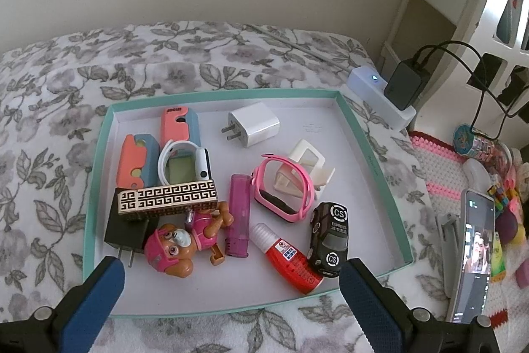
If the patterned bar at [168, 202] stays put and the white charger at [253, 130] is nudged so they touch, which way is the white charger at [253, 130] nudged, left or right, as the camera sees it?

Left.

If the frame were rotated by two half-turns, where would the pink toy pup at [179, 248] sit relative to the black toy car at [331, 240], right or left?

Left.

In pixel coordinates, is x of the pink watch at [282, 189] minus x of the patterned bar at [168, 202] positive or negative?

Positive.

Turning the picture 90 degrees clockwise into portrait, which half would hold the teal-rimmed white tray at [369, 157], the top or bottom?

Bottom.

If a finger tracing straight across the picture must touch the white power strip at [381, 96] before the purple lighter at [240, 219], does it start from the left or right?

Right.

